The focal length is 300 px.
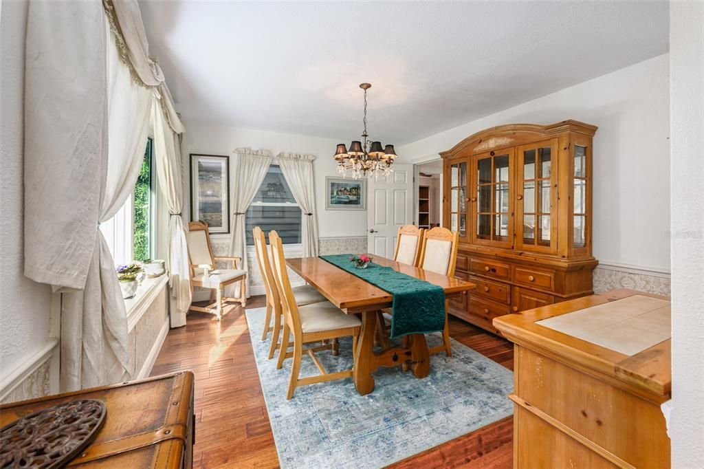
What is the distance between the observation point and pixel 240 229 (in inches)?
172

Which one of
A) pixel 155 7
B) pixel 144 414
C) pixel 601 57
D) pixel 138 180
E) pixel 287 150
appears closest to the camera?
pixel 144 414

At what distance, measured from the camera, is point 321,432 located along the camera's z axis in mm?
1684

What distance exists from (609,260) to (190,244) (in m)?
4.51

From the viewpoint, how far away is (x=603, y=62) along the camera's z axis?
2416 mm

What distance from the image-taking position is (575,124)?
252 centimetres

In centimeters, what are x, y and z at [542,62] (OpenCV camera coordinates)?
(154, -140, 242)

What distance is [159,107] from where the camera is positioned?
8.80ft

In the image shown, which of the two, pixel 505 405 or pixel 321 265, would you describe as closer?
pixel 505 405

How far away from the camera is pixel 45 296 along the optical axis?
1.05 metres

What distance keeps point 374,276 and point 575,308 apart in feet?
4.84

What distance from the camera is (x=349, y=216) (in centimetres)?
516

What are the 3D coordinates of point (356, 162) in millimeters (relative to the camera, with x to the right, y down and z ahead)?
(42, -672, 2793)

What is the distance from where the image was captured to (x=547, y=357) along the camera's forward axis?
2.81 ft

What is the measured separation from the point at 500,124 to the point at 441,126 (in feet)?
2.70

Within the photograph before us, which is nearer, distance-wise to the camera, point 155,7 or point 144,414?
point 144,414

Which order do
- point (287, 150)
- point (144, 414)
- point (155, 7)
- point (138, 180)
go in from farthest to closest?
point (287, 150) → point (138, 180) → point (155, 7) → point (144, 414)

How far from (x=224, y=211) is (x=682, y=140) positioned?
4522 mm

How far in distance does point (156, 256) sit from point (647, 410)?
376 cm

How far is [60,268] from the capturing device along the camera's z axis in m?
0.99

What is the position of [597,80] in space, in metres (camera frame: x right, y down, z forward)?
(2.18, -1.37, 2.66)

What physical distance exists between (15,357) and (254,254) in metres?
3.67

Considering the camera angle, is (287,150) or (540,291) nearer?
(540,291)
